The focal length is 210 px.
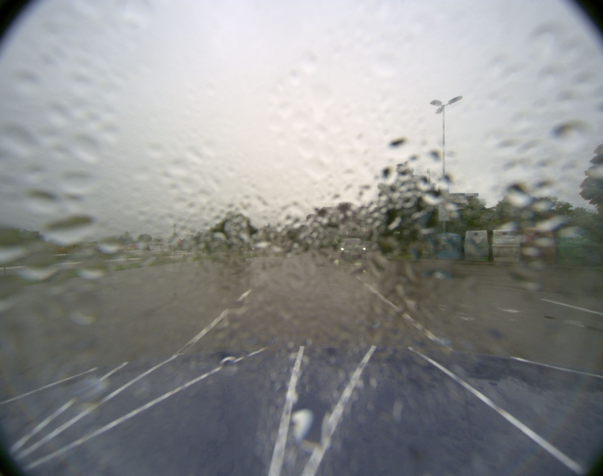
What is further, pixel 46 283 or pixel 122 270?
pixel 122 270

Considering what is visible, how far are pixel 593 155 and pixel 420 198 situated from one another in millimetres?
8368

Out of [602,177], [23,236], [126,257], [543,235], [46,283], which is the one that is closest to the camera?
[46,283]

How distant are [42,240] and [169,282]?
172 ft

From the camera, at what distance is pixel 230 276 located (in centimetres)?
1013

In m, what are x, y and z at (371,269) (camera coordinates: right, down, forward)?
(3.66, 1.56, 11.24)

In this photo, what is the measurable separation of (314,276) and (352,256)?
6819 millimetres

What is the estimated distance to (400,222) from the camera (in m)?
16.6

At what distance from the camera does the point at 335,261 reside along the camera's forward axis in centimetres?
1596

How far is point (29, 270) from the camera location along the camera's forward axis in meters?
19.4

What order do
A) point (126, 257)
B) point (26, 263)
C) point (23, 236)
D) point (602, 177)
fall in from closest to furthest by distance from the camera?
1. point (602, 177)
2. point (26, 263)
3. point (126, 257)
4. point (23, 236)

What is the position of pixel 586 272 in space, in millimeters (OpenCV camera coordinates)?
(11093, 1242, 8265)

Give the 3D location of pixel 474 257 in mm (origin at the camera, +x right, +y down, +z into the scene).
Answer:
(9326, 943, 11524)

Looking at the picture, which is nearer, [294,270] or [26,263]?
[294,270]

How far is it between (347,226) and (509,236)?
52.6 meters

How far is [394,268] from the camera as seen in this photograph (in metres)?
11.3

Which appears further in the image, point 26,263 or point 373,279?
point 26,263

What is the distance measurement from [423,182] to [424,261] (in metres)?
7.05

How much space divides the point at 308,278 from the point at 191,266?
8.98m

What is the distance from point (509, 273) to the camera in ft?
29.2

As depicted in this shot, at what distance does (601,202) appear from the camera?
1129cm

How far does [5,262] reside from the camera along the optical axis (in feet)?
72.9

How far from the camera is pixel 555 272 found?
8.80m
